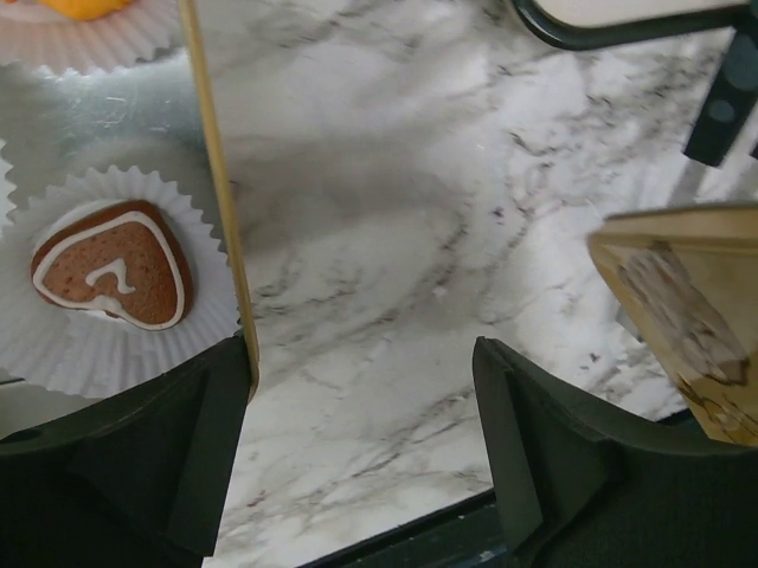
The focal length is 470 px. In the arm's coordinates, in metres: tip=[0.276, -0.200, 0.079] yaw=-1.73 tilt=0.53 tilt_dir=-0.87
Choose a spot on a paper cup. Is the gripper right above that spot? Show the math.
Paper cup: pixel (69, 352)
Going straight down, the gripper lands at: (315, 271)
Gap right in the picture ≈ -0.095 m
Gap up in the picture ≈ -0.011 m
Picture right, in the arm's axes = (cos(yaw), sin(yaw)) = (cos(-1.73), sin(-1.73)) = (-0.159, -0.987)
Picture up, in the arm's axes = (-sin(yaw), cos(yaw)) = (0.987, -0.159)
Move = gap right × picture right + gap up × picture up = -0.095 × (-0.159, -0.987) + (-0.011) × (0.987, -0.159) = (0.004, 0.096) m
Goal = tip + move = (0.276, -0.200) + (0.004, 0.096) = (0.280, -0.104) m
Length of the move = √(0.004² + 0.096²) = 0.096 m
Lined up (within 0.02 m)? 0.096 ≥ 0.02, so no
